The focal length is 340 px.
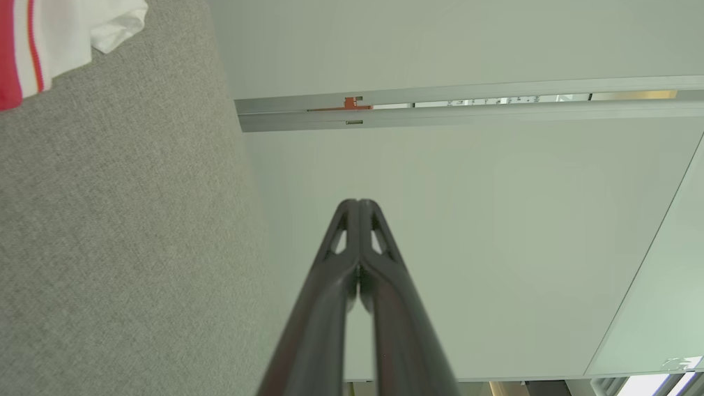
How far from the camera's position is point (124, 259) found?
7.69 inches

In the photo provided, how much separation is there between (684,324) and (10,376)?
4.675ft

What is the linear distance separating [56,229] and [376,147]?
62.9 cm

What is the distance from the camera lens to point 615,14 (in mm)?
568

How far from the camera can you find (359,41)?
623mm

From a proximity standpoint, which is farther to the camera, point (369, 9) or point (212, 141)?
point (369, 9)

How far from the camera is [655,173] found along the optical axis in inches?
28.99

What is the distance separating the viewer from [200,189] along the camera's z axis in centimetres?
28.1

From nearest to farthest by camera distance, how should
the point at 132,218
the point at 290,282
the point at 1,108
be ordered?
the point at 1,108 → the point at 132,218 → the point at 290,282

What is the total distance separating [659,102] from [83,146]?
902 millimetres

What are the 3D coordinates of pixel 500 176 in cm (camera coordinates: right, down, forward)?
(32.9, -4.9, 75.9)

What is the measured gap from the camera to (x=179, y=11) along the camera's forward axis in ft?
0.851

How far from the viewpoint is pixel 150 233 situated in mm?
217

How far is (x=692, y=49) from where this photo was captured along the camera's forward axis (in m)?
0.590

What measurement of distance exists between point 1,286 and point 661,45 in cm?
89.3

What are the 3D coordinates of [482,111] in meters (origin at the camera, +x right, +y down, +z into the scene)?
(0.262, -0.173, 0.682)

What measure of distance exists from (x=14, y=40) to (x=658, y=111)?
92.3cm

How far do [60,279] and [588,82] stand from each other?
803 mm

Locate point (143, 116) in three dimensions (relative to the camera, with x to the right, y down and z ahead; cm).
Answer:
(-13.4, -5.2, 21.4)

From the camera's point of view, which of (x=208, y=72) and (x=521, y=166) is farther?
(x=521, y=166)

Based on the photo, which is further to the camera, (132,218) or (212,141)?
(212,141)

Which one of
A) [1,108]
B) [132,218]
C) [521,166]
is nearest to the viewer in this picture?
[1,108]

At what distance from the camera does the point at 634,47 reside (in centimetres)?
59.6
